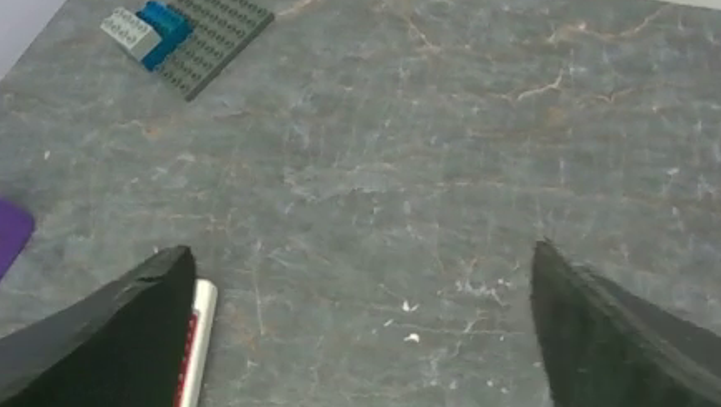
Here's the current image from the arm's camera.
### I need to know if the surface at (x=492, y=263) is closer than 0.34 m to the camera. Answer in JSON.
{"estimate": false}

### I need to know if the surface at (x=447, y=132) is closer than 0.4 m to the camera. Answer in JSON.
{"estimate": false}

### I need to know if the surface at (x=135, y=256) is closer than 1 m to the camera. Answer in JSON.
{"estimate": true}

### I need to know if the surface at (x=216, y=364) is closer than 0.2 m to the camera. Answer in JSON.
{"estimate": false}

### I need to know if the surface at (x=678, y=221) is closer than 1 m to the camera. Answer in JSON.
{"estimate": true}

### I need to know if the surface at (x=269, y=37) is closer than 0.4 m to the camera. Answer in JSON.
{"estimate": false}

